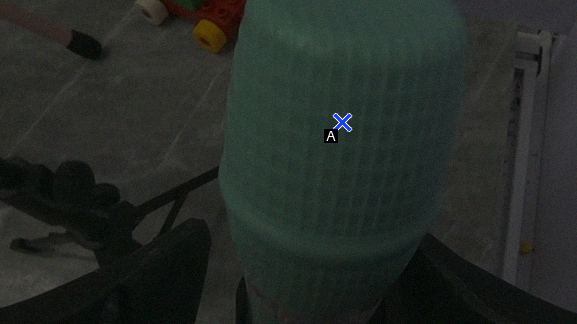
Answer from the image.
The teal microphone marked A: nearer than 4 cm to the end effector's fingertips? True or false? false
